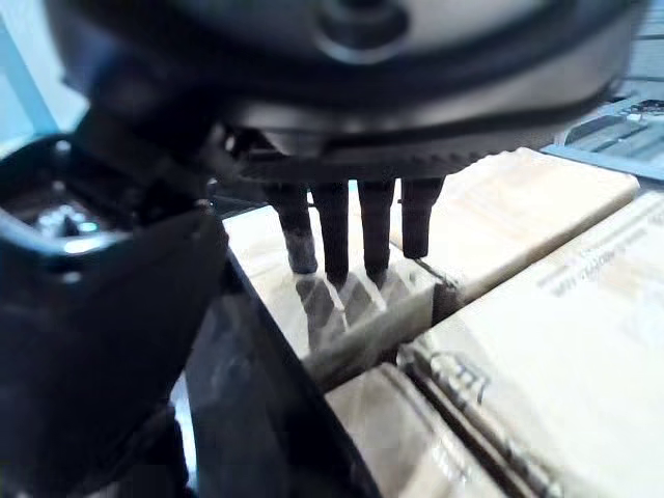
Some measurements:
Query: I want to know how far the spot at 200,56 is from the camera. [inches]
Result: 1.7 inches.
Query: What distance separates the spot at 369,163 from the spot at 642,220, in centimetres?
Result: 22.1 centimetres.
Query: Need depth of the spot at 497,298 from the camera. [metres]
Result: 0.154 metres.
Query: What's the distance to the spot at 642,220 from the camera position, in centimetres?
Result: 19.5 centimetres.
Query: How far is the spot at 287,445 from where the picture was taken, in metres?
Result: 0.086 metres.
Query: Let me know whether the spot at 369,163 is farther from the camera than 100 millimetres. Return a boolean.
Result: False
